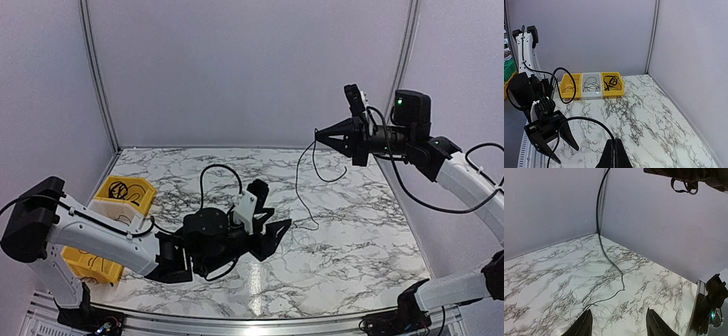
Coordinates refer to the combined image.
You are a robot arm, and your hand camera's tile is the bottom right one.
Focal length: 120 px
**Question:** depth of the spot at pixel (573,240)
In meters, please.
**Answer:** ~0.660 meters.

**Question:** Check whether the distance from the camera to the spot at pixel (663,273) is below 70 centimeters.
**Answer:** Yes.

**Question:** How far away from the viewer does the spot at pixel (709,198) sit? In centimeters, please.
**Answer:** ~37.1 centimeters.

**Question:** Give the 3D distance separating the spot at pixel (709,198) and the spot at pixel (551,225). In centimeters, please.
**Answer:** ~78.2 centimeters.

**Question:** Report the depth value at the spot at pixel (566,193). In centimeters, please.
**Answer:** ~53.3 centimeters.

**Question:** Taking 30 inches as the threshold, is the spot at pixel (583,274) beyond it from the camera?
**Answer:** No.

